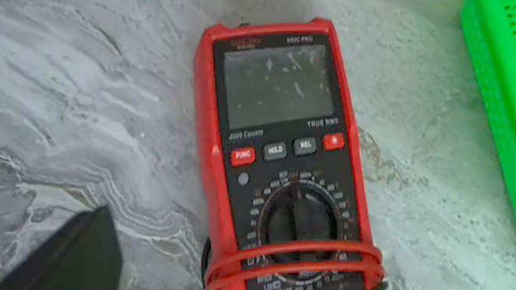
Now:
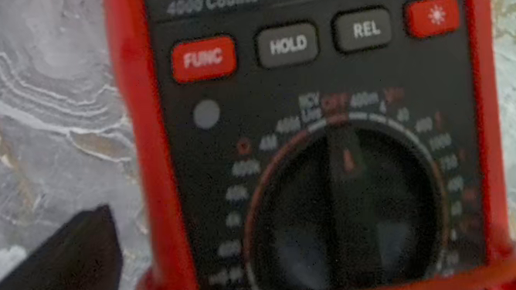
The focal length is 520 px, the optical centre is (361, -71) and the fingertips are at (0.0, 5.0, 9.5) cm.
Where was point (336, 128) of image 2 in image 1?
[294, 185]
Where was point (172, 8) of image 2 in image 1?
[230, 137]
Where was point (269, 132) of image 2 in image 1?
[267, 187]
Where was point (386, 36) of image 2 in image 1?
[314, 149]
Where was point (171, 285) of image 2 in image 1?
[227, 250]
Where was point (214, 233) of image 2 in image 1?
[245, 229]
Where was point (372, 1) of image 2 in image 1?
[308, 134]
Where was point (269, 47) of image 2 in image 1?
[267, 151]
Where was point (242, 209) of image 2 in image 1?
[256, 218]
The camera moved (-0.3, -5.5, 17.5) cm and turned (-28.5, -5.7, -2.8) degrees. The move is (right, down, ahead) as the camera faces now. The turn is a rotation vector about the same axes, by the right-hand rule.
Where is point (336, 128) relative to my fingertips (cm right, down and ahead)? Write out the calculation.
In image 1: (294, 185)
Lens distortion: small, but non-square pixels can throw off triangulation
Depth by eye ≈ 9.9 cm
Right of the camera ≈ -0.5 cm
Down from the camera ≈ 3.5 cm
Offset = (right, down, depth) - fingertips = (-0.5, 3.5, 9.9) - (0.0, 5.0, 9.5) = (-0.5, -1.5, 0.4) cm
Between the fingers? maybe
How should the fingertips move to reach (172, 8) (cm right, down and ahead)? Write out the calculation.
In image 1: (230, 137)
Lens distortion: small, but non-square pixels can throw off triangulation
Depth by eye ≈ 9.7 cm
Right of the camera = (x - centre x) · depth / focal length = (172 - 361) · 9.7 / 520 = -3.5 cm
Down from the camera = (y - centre y) · depth / focal length = (8 - (-71)) · 9.7 / 520 = 1.5 cm
Offset = (right, down, depth) - fingertips = (-3.5, 1.5, 9.7) - (0.0, 5.0, 9.5) = (-3.5, -3.5, 0.2) cm
Between the fingers? no
